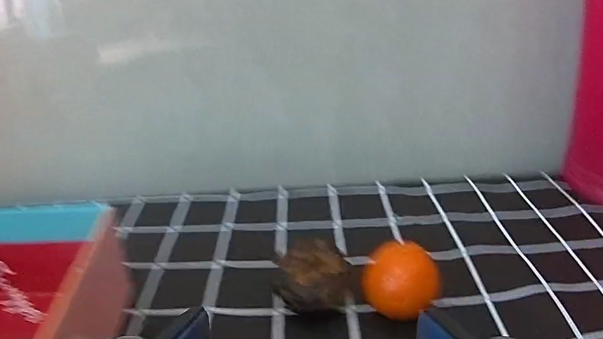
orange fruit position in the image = (401,280)
